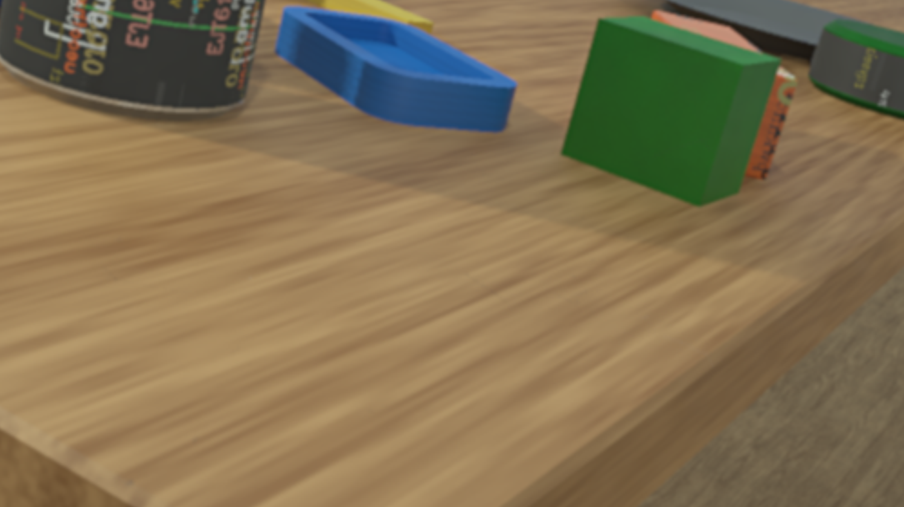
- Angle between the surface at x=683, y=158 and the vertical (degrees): 0
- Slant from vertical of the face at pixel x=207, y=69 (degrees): 0
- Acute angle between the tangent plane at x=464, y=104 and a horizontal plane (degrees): 90
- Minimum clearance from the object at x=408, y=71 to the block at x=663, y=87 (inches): 1
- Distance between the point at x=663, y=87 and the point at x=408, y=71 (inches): 3
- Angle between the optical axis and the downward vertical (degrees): 72
